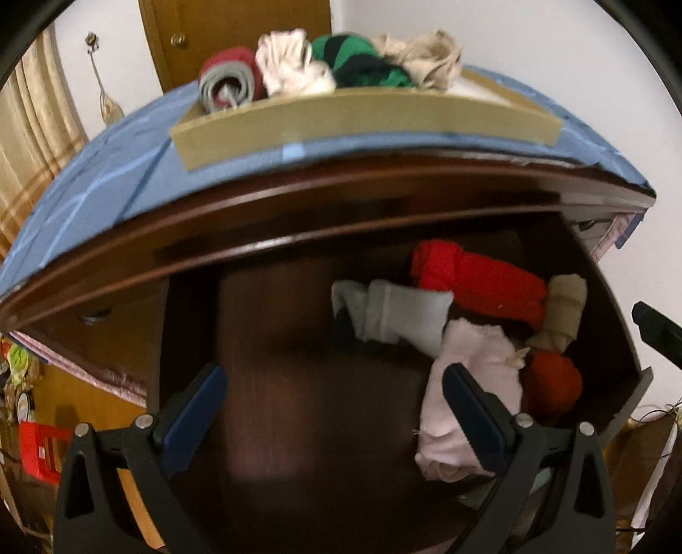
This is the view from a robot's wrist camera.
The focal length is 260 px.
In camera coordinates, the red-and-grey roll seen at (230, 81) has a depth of 16.0 cm.
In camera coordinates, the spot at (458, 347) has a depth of 21.7 cm.
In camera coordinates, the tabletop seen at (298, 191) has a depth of 14.5 cm.
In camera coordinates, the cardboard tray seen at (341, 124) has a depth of 14.7 cm.
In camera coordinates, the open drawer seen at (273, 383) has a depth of 22.9 cm.
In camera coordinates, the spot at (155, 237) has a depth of 14.4 cm.
